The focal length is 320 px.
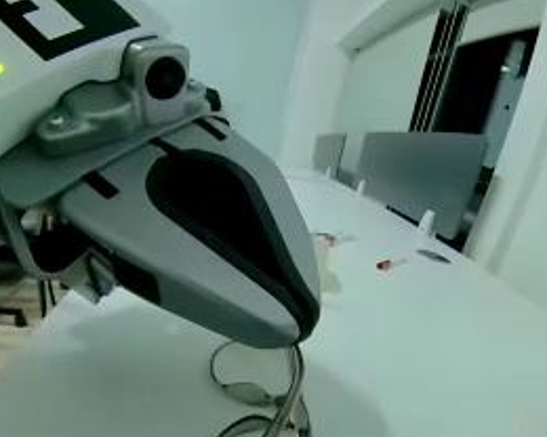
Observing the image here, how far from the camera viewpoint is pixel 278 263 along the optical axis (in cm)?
12.8

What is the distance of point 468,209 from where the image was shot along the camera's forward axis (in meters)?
0.642

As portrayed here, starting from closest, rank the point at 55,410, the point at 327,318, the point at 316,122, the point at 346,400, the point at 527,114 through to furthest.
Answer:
the point at 55,410 → the point at 346,400 → the point at 327,318 → the point at 527,114 → the point at 316,122

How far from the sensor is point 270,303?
0.115 metres

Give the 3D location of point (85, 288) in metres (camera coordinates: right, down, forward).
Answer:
(-0.111, 0.034, 0.175)

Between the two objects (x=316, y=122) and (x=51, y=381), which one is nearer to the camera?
(x=51, y=381)

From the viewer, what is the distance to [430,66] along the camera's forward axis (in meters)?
1.431

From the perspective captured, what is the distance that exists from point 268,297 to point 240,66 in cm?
280.9

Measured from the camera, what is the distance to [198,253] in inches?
4.63

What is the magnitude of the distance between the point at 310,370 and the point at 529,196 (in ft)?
2.150

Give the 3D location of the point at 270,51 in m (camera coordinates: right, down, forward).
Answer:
(-0.045, -1.331, 2.607)

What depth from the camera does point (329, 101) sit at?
270.3 centimetres

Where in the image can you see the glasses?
(245,435)

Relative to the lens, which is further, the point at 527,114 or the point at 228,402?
the point at 527,114

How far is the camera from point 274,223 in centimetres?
14.0

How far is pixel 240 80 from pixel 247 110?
9.27 inches

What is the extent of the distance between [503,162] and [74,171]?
78.2 cm

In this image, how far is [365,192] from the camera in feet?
4.178
